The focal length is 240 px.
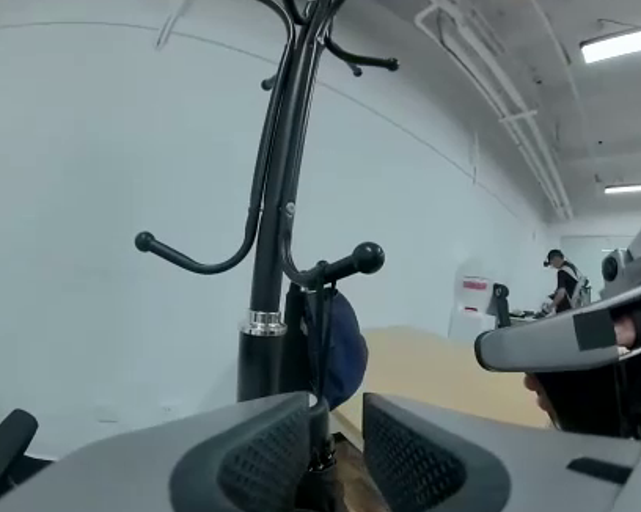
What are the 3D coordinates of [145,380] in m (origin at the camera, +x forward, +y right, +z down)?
(0.886, -0.826, 0.557)

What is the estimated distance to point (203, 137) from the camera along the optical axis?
106.5 cm

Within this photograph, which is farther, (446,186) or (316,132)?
(446,186)

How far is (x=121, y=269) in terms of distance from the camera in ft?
2.882

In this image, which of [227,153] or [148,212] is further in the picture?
[227,153]

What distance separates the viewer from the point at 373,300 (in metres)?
1.576

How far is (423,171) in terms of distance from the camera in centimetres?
188.0

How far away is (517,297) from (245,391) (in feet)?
14.255

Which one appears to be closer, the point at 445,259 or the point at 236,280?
the point at 236,280

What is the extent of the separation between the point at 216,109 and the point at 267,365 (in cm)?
131.4

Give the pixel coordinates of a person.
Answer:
(560,277)

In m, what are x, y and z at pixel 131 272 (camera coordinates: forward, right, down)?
(0.900, -0.829, 0.056)

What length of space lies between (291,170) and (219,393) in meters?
1.234

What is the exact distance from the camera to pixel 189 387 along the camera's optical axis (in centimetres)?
99.2

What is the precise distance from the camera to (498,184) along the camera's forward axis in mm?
2688

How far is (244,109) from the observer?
1164mm

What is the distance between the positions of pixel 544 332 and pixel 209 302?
1190mm

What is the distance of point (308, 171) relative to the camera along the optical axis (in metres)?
1.365
